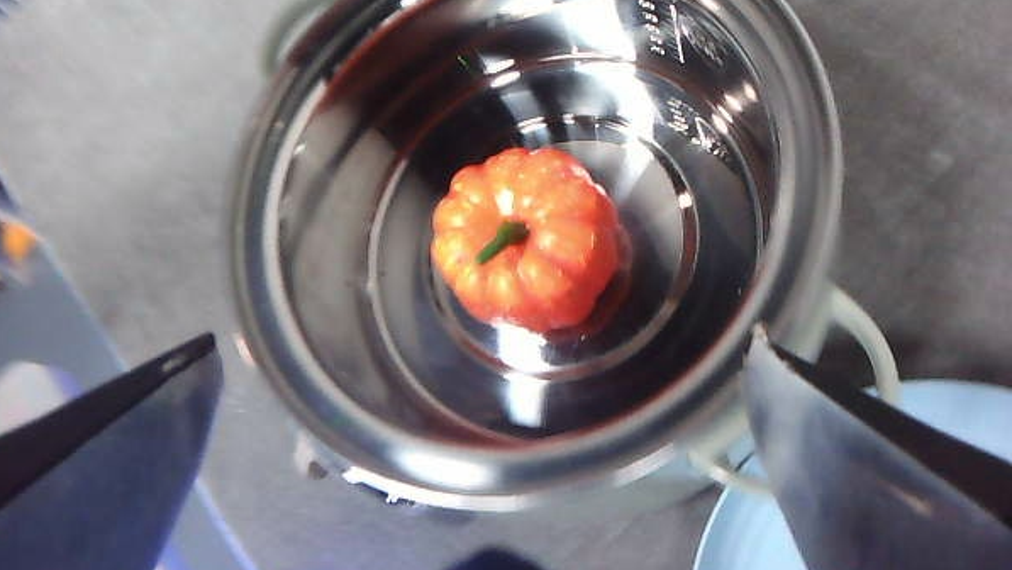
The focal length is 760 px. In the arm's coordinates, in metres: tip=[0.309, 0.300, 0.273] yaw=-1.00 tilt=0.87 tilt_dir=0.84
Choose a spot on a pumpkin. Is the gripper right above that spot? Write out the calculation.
Pumpkin: at (524, 236)
Where the gripper would land: (594, 456)
Offset right in the picture ≈ -0.026 m
Offset up in the picture ≈ 0.088 m
Picture right, in the arm's axes = (cos(yaw), sin(yaw)) = (cos(-1.00), sin(-1.00)) = (0.540, -0.841)
Picture up, in the arm's axes = (-sin(yaw), cos(yaw)) = (0.841, 0.540)
Move = offset right · picture right + offset up · picture up = -0.026 · (0.540, -0.841) + 0.088 · (0.841, 0.540) = (0.060, 0.069) m
Target = tip + move = (0.309, 0.300) + (0.060, 0.069) = (0.369, 0.369) m
Distance to move = √(0.060² + 0.069²) = 0.091 m
Lined up (within 0.02 m)? 0.091 ≥ 0.02, so no
